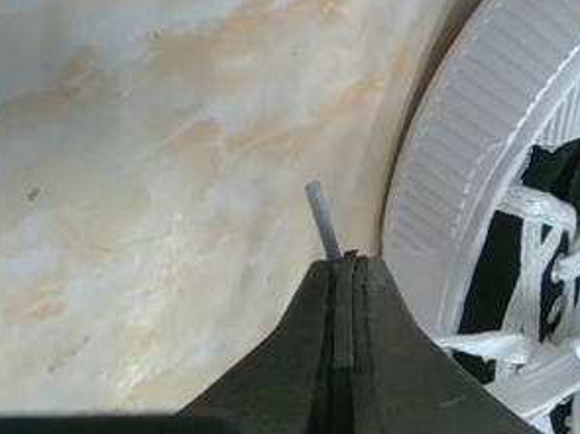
What's the camera's distance to the shoe at (525, 77)?
[A] 317 mm [B] 205 mm
[B] 205 mm
What's the depth to the surface at (331, 315)?
[A] 877 mm [B] 443 mm [C] 113 mm [D] 224 mm
[C] 113 mm
How far into the scene is the surface at (118, 277), counting from the camera?
[A] 106 mm [B] 321 mm [C] 185 mm
[C] 185 mm
Which has the lower depth value, the surface at (0, 97) or the surface at (282, 220)?
[A] the surface at (282, 220) [B] the surface at (0, 97)
[B] the surface at (0, 97)
